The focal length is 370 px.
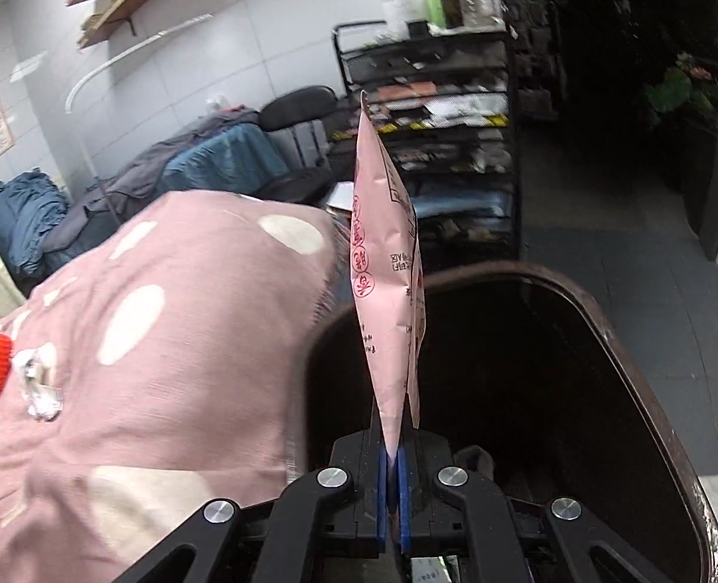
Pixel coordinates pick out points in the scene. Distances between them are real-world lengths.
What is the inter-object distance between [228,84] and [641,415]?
5.322 feet

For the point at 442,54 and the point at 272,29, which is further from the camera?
the point at 272,29

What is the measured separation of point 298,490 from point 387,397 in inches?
1.37

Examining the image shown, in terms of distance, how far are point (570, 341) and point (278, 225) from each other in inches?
11.32

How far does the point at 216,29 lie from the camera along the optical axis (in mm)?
1101

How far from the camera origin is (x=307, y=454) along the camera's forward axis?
0.620 feet

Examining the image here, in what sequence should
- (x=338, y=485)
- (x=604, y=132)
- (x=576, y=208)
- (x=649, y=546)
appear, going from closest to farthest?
(x=338, y=485) → (x=649, y=546) → (x=576, y=208) → (x=604, y=132)

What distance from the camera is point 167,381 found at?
0.18 metres

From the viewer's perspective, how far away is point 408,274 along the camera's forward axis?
98mm

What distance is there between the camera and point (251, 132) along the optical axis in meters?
1.14

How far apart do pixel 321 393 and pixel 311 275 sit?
0.12m

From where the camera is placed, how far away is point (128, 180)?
0.87 m

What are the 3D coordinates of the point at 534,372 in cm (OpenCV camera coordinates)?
(15.5, 7.1, 29.1)

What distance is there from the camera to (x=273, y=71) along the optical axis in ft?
3.87

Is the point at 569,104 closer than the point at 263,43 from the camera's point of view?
No

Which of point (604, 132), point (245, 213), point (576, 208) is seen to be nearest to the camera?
point (245, 213)

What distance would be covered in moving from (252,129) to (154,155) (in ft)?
1.20

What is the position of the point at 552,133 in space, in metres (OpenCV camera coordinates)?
(1.455, -1.249, 2.331)

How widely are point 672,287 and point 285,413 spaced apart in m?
1.37

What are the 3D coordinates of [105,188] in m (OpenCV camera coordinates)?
(-0.766, -0.319, 0.870)

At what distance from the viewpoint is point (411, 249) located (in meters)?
0.10

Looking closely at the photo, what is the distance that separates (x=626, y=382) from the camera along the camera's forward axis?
164 millimetres

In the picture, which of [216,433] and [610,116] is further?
[610,116]
